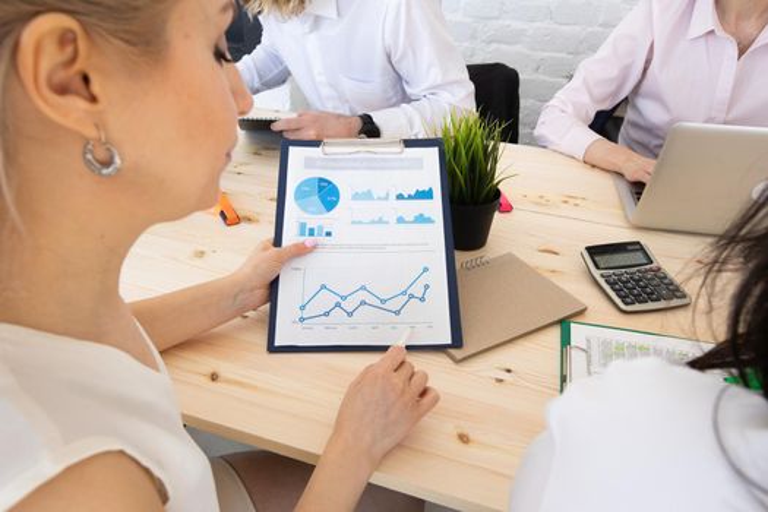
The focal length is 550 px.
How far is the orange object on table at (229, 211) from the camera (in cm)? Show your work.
Edges: (220, 193), (238, 224)
Physical size ≈ 6.7 cm
Size in the image = √((238 - 220)² + (224 - 193)²) = 36 px
Distance = focal length · physical size / size in the image = 550 · 6.7 / 36 = 102.4 cm
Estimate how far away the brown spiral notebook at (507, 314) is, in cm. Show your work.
Edges: (446, 354), (581, 301)
Physical size ≈ 22.0 cm
Size in the image = √((581 - 446)² + (354 - 301)²) = 145 px
Distance = focal length · physical size / size in the image = 550 · 22.0 / 145 = 83.4 cm
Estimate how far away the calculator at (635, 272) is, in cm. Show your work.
Edges: (581, 252), (690, 303)
Physical size ≈ 19.3 cm
Size in the image = √((690 - 581)² + (303 - 252)²) = 120 px
Distance = focal length · physical size / size in the image = 550 · 19.3 / 120 = 88.5 cm
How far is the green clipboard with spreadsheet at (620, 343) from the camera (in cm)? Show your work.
Edges: (560, 344), (711, 346)
Physical size ≈ 21.4 cm
Size in the image = √((711 - 560)² + (346 - 344)²) = 151 px
Distance = focal length · physical size / size in the image = 550 · 21.4 / 151 = 77.9 cm
